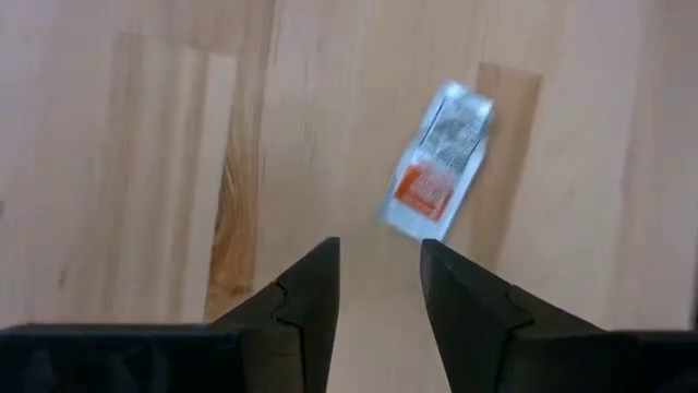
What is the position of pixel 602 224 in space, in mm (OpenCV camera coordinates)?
(116, 11, 162)

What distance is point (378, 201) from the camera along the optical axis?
0.448 feet

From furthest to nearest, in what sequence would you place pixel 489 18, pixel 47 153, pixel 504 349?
pixel 489 18 > pixel 47 153 > pixel 504 349

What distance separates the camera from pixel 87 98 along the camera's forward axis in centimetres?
11.4

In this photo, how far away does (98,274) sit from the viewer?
0.115 metres

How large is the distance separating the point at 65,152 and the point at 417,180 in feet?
0.395

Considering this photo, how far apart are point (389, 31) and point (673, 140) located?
0.152 m

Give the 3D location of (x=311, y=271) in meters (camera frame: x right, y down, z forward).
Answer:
(-0.009, 0.016, 0.081)

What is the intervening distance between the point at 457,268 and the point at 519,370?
3.0 cm

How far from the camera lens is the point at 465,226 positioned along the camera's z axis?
14.5 cm

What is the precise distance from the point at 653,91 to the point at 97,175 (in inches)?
9.45

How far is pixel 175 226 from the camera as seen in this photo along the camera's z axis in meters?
0.120

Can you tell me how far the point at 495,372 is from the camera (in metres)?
0.064

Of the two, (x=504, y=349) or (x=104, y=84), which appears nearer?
(x=504, y=349)

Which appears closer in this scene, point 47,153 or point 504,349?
point 504,349

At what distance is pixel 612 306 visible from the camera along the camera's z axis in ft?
0.538

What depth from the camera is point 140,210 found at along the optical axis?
0.118 metres

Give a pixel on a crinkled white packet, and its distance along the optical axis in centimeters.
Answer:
[438, 176], 14.0 centimeters
